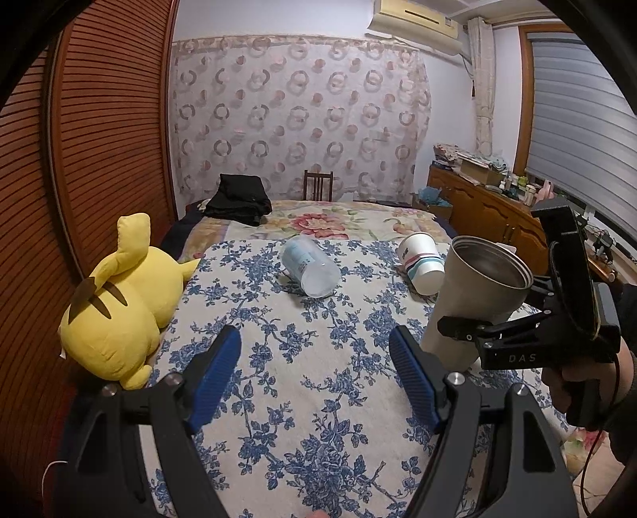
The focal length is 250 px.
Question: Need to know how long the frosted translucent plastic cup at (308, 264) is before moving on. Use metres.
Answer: roughly 0.098 m

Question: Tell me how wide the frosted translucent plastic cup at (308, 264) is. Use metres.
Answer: roughly 0.056 m

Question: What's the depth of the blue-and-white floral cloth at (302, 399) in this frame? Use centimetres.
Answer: roughly 20.3 cm

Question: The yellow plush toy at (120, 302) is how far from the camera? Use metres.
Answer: roughly 0.404 m

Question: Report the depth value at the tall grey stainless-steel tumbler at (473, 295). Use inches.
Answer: roughly 6.4 in

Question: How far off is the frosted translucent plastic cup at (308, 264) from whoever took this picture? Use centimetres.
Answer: roughly 30.7 cm

